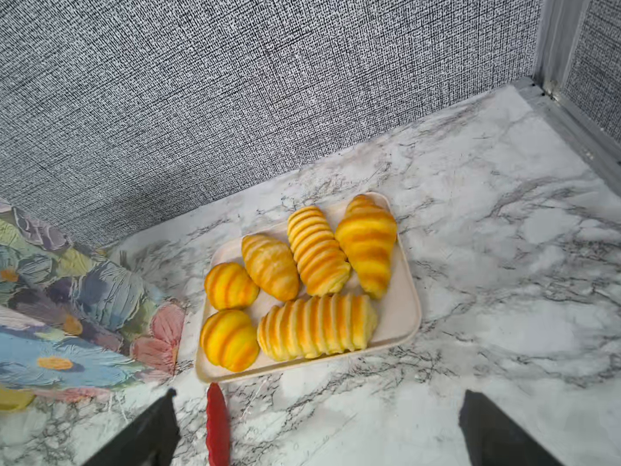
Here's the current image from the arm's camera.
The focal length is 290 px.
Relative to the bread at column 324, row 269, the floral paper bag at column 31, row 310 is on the left in the image.
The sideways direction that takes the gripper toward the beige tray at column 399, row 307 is right.
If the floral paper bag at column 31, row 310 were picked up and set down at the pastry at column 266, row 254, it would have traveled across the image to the right.
